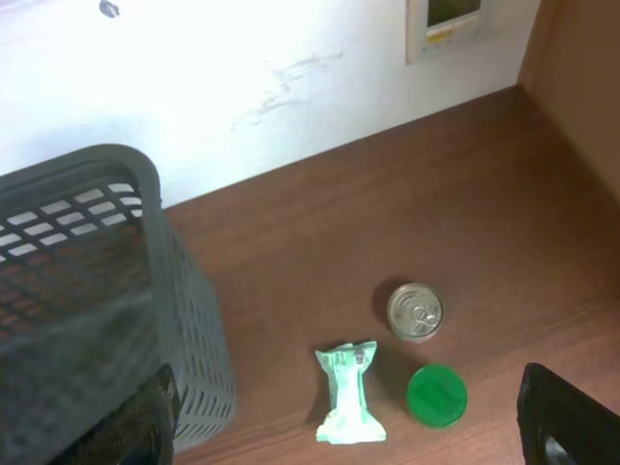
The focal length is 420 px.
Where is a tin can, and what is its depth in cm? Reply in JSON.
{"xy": [415, 308], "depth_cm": 56.1}
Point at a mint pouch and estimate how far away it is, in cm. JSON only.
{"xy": [349, 426], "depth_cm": 49.8}
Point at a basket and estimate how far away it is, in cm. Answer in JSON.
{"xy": [79, 309], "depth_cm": 59.5}
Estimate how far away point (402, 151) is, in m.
0.73
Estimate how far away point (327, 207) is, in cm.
68.6
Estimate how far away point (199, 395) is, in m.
0.40
